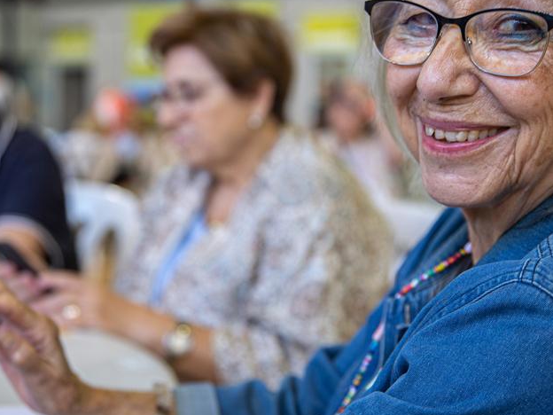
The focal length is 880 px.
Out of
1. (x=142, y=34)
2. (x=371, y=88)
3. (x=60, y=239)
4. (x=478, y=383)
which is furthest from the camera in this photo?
(x=142, y=34)

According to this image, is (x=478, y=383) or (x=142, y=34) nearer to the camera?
(x=478, y=383)

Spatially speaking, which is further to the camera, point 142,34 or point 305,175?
point 142,34

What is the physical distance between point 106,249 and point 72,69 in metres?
12.2

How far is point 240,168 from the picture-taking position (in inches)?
90.0

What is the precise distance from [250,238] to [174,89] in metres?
0.50

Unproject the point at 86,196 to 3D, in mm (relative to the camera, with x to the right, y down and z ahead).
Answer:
(-717, -42, 3287)

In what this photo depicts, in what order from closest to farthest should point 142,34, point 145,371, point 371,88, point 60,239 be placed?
point 371,88, point 145,371, point 60,239, point 142,34

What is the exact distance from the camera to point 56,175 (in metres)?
2.43

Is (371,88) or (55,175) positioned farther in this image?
(55,175)

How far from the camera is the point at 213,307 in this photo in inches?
81.9

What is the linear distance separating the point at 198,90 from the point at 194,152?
157mm

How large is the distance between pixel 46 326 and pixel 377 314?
1.49ft

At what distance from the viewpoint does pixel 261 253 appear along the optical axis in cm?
204

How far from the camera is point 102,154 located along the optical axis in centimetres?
709

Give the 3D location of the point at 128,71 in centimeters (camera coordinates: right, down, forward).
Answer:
(-248, -229, 1467)

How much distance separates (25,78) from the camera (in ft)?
50.3

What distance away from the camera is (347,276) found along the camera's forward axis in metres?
1.97

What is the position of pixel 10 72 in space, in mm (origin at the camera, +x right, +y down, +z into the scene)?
(-2492, -1265, 8103)

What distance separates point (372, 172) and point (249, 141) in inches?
158

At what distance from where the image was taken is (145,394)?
127cm

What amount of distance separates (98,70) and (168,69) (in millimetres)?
13275

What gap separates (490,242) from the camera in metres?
1.07
